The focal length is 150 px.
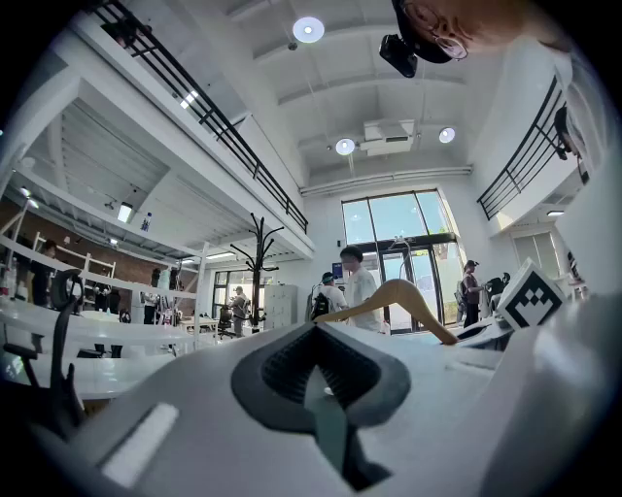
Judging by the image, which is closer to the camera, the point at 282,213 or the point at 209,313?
the point at 282,213

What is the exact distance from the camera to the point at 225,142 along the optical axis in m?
1.649

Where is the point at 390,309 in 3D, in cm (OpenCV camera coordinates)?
(207.5, 165.3, 346.4)

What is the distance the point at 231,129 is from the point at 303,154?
9.275ft

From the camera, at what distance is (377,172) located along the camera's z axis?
159.92 inches

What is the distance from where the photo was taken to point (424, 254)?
11.804 feet

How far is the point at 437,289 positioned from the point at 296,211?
451.5 centimetres

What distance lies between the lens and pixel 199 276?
1194 mm

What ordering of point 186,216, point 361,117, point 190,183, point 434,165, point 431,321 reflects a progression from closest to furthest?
1. point 431,321
2. point 190,183
3. point 186,216
4. point 361,117
5. point 434,165

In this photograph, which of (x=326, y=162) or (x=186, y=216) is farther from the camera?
(x=326, y=162)

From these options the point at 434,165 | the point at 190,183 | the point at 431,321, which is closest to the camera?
the point at 431,321

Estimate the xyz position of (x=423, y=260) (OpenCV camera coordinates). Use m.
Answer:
(3.142, 0.381, 3.566)

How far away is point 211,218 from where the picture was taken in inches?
94.68

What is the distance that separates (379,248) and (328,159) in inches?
128.10

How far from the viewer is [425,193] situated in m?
4.017

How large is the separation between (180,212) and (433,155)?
716.1 cm

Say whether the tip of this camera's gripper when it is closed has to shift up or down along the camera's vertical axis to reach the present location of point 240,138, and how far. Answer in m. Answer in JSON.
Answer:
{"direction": "up", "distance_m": 1.805}

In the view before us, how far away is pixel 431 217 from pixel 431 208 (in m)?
0.365

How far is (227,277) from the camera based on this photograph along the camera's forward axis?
4993 mm

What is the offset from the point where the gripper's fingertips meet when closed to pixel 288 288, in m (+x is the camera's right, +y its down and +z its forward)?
(-0.647, 1.059, 3.688)

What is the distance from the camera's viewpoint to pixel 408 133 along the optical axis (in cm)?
270.6

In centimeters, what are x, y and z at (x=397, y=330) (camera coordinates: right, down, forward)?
(226.1, 220.4, 324.0)

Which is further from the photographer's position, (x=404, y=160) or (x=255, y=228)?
(x=404, y=160)

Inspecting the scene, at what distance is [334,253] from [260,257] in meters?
3.413

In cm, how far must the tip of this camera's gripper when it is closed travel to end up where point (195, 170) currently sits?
173.5

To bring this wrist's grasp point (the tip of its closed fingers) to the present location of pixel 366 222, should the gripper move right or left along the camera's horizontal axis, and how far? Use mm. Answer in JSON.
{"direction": "right", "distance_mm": 1658}

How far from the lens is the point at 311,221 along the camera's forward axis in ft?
15.300
